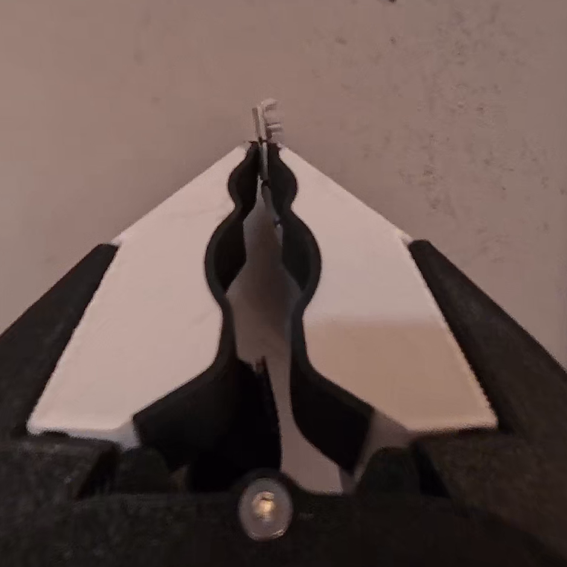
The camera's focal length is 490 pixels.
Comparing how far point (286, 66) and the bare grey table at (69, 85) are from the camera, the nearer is the bare grey table at (69, 85).
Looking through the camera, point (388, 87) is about 21.3 cm away.
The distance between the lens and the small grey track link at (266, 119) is 17.3 cm.
